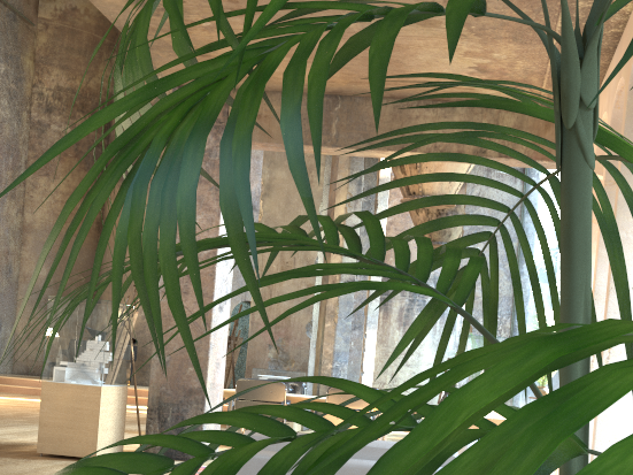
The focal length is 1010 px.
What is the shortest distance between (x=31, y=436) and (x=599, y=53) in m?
11.9

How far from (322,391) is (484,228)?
377cm

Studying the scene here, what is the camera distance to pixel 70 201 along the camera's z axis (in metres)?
0.70

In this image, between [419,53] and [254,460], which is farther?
[419,53]

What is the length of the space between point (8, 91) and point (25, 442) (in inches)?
605

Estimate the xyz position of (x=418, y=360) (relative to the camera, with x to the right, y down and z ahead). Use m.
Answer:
(2.39, 2.85, 23.46)

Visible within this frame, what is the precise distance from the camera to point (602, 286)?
8.14 metres

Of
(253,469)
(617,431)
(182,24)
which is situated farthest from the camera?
(617,431)

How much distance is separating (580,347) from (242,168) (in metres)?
0.30

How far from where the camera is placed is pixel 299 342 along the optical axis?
17389 mm

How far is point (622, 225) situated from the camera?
7.24 m

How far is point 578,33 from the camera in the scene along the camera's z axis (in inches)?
28.6

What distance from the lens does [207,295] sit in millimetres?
10579

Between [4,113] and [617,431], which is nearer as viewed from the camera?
[617,431]

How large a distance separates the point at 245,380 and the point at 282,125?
12.0 metres

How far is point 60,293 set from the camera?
0.69 metres

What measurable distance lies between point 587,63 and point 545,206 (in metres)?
46.0

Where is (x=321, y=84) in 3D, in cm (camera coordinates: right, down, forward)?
(0, -9, 63)

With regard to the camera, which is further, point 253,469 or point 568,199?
point 253,469

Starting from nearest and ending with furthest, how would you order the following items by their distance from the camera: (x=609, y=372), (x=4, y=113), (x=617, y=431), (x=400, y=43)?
(x=609, y=372), (x=617, y=431), (x=400, y=43), (x=4, y=113)

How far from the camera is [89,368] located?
24.1 meters

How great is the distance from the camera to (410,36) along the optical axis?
8682 mm

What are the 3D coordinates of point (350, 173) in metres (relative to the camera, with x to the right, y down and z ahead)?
(0.57, -1.01, 16.76)
